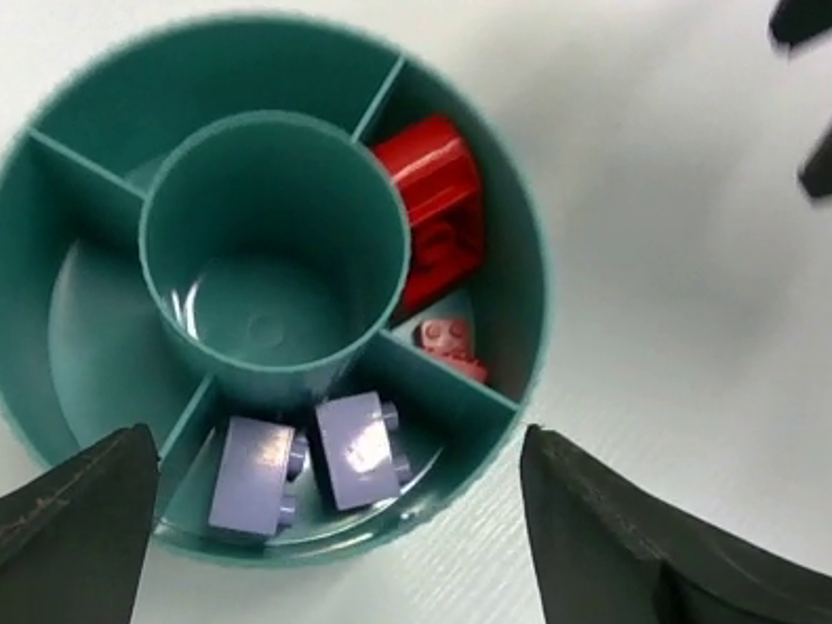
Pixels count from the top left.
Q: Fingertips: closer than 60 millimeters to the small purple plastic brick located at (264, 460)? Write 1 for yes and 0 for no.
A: 0
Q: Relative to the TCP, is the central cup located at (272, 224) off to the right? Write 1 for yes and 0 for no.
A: 0
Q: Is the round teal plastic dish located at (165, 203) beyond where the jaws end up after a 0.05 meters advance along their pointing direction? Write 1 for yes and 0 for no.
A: 1
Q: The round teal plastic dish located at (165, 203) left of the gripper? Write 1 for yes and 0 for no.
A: 1
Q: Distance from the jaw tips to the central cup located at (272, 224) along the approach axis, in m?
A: about 0.114 meters
